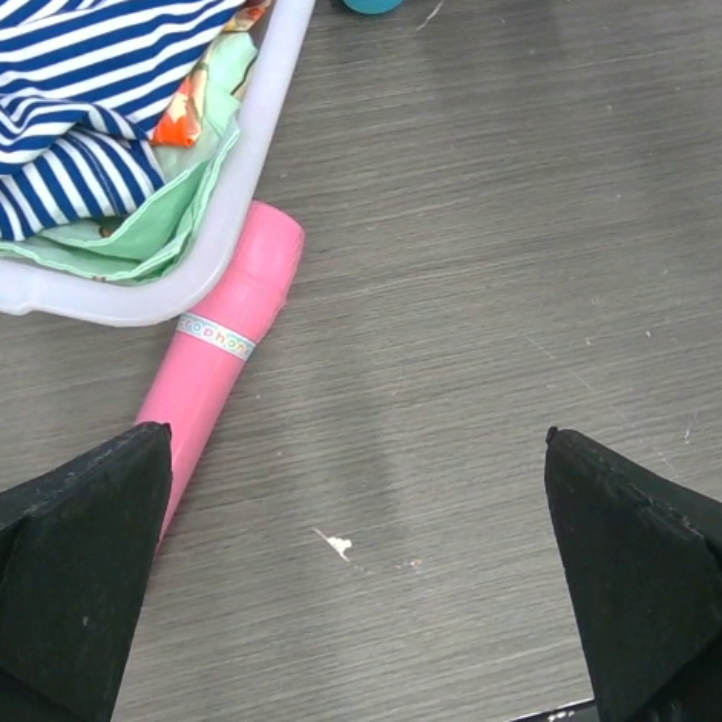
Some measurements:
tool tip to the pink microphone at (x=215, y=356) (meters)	0.16
